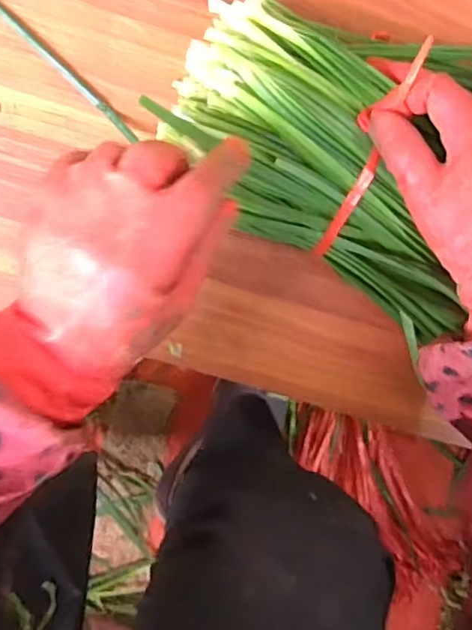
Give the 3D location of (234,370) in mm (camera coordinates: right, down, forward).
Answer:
(0, 37, 432)

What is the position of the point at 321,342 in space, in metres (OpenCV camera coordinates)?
(0.062, 0.017, 0.432)

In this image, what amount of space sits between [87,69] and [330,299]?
0.236 m

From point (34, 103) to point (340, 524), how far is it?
32.6 cm

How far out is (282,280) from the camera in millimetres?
430

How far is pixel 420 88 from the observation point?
1.027 feet

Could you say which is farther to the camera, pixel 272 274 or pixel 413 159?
pixel 272 274

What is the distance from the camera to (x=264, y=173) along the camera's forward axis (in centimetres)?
34.9

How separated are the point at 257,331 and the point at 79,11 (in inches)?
10.05

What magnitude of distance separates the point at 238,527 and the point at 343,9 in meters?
0.343

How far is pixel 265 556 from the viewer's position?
28.8 centimetres

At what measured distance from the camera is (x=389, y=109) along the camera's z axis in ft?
1.066

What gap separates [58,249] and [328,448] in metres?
0.520

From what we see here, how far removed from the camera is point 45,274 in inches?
10.37

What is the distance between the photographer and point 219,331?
0.426 metres

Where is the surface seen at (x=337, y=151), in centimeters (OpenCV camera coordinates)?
(5.9, -9.5, 33.2)

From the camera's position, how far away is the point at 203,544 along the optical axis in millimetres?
317

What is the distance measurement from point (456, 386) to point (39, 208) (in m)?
0.242

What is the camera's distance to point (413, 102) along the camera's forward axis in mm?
318
